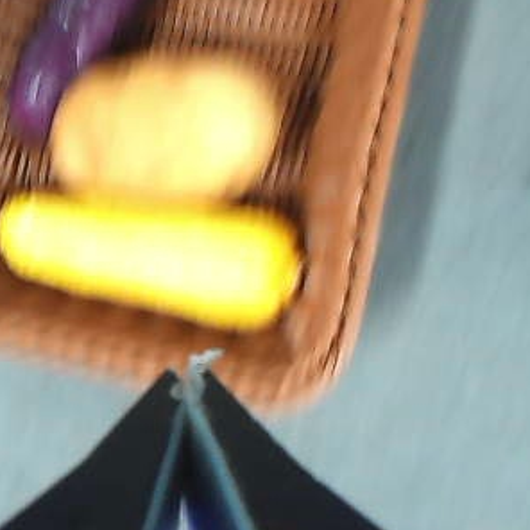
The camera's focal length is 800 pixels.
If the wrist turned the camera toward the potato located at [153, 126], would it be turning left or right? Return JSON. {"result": "left"}
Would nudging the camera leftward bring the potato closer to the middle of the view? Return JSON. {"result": "yes"}
